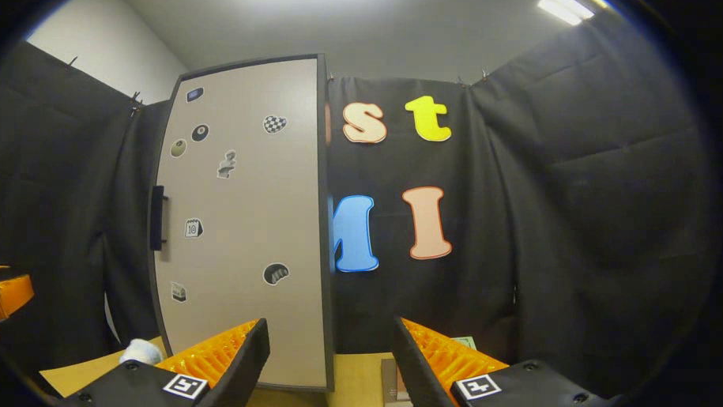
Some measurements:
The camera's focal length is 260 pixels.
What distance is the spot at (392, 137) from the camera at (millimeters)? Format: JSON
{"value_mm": 1017}
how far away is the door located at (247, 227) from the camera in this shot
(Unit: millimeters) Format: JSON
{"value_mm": 412}
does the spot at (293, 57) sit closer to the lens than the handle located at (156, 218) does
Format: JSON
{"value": false}
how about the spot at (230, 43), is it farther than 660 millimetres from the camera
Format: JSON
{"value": true}
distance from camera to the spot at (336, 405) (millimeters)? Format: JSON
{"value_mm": 407}
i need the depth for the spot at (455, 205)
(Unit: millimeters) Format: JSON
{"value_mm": 942}
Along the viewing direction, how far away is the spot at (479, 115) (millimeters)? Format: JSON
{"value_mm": 957}
